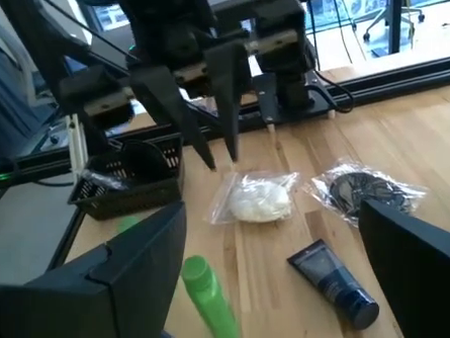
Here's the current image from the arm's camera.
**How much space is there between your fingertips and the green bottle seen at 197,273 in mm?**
164

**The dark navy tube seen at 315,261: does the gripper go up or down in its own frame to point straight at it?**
down

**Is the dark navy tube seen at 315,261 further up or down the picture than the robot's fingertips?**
down

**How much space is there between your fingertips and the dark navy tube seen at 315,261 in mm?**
248

